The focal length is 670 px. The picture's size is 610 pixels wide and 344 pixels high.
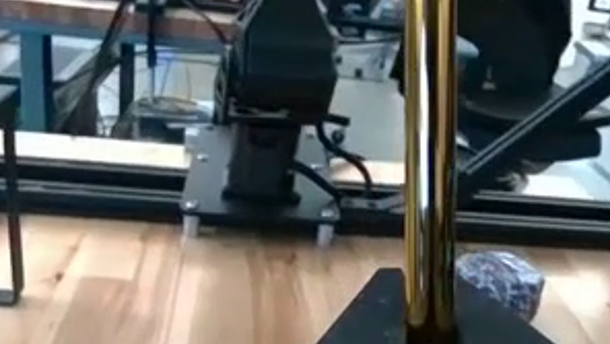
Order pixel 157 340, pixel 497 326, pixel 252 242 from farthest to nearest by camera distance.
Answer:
1. pixel 252 242
2. pixel 157 340
3. pixel 497 326

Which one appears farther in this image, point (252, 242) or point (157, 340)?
point (252, 242)

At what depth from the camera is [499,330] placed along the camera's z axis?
3.12 inches

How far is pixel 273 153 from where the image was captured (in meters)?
0.542

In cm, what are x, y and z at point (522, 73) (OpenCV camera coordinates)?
(66.4, -30.0, 199.9)

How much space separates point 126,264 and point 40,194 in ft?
0.364

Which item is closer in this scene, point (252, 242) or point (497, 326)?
point (497, 326)

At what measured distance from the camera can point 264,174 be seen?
0.547 m

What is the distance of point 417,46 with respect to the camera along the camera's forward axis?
0.274 ft

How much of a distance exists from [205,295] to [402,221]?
0.615ft

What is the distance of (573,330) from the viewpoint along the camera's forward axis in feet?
1.480

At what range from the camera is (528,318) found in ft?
1.427

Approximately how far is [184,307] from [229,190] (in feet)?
0.447

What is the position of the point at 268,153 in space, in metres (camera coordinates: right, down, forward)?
(-0.028, -0.014, 0.542)

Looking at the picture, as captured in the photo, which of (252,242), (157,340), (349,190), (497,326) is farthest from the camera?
(349,190)

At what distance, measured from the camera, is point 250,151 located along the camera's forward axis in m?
0.540

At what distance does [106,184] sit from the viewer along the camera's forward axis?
0.578 meters

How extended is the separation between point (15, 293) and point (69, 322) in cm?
4.1

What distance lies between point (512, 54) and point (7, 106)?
1.817 metres

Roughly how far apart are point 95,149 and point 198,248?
0.681ft

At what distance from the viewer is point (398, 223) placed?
0.558 metres

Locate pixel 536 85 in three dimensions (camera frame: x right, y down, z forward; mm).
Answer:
(716, -266, 2018)

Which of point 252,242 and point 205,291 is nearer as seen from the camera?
point 205,291
